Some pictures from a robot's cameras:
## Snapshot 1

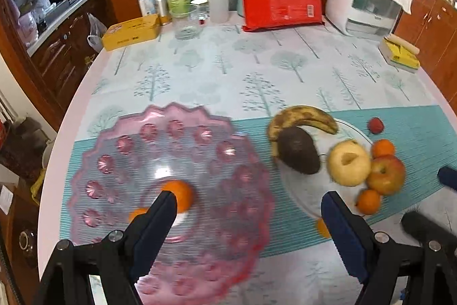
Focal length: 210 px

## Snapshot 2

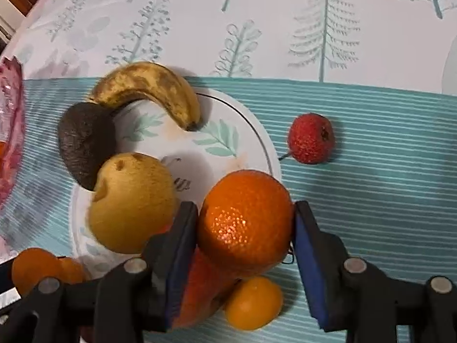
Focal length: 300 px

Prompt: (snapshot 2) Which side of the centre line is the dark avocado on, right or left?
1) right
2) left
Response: 2)

